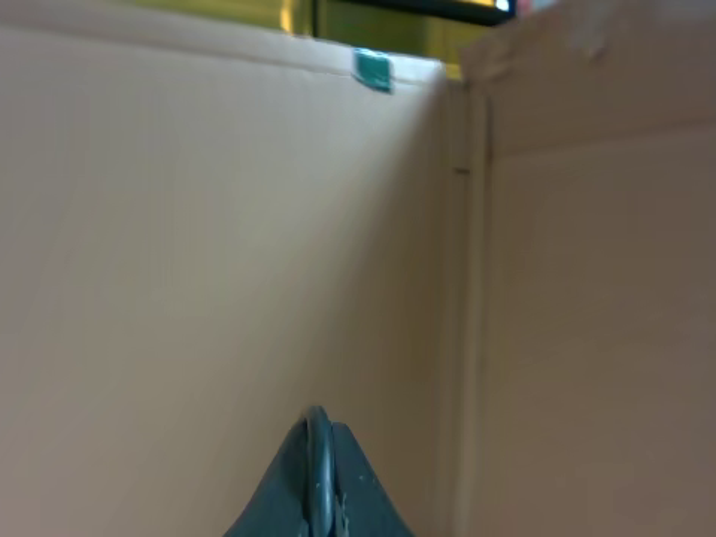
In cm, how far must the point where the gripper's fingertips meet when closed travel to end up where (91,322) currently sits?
38.9

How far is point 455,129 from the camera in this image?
23.18 inches

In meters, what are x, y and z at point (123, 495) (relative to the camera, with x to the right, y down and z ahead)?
(-0.223, 0.216, 0.440)

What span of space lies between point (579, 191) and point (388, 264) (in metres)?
0.211

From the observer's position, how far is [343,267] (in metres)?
0.539

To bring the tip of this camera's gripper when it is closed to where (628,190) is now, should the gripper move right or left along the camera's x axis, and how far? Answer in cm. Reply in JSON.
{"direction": "right", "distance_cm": 25.0}

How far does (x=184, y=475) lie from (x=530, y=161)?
48.3cm

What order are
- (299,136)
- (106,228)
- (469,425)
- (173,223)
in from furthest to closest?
1. (469,425)
2. (299,136)
3. (173,223)
4. (106,228)

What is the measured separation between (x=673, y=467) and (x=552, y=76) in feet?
1.240

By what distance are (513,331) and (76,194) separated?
46.8cm

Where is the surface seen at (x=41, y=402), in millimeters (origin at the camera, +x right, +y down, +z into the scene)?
(-273, 115, 395)

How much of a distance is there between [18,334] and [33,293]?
0.037 meters

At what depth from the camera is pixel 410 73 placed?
0.560m

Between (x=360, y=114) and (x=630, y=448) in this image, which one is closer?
(x=630, y=448)

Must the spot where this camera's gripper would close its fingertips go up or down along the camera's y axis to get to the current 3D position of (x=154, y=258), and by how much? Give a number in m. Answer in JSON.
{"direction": "up", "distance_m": 0.044}

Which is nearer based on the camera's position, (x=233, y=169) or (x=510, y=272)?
(x=233, y=169)

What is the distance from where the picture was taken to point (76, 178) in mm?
392

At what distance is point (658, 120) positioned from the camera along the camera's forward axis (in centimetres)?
42.8

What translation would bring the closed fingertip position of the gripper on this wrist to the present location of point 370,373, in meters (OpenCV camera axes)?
(0.021, 0.089, 0.478)

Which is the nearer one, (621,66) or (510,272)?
(621,66)

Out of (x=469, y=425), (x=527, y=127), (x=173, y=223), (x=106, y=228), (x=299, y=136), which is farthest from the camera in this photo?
(x=469, y=425)

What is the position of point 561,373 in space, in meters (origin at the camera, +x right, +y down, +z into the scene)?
(0.210, 0.109, 0.517)

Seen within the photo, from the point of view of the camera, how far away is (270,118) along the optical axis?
1.566ft

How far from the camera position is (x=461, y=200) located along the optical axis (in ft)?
1.955

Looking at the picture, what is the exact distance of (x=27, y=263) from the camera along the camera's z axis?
0.379 meters

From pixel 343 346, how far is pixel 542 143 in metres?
0.303

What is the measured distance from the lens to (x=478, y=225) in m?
0.589
